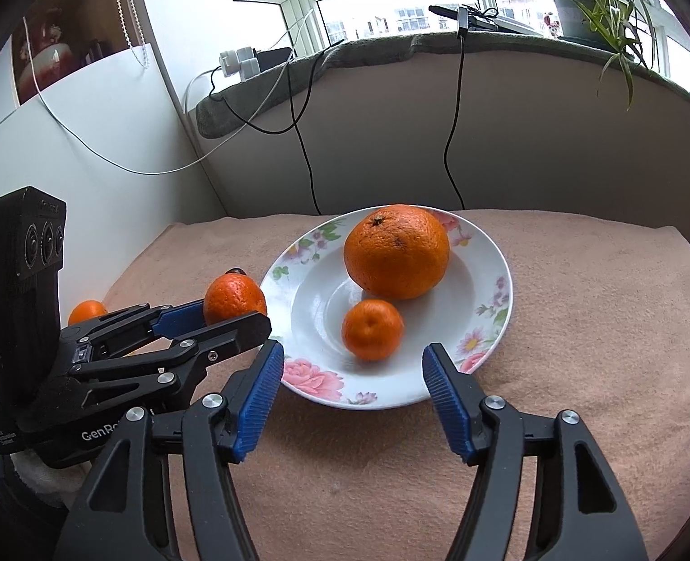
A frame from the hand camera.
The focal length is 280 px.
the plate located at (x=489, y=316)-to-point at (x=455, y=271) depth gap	46 millimeters
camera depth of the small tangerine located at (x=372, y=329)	153 millimeters
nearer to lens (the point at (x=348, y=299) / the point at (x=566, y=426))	The point at (x=566, y=426)
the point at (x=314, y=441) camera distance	146 millimeters
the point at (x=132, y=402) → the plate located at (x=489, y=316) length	178 millimeters
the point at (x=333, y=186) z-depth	444 millimeters
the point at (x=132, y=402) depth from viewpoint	68 millimeters
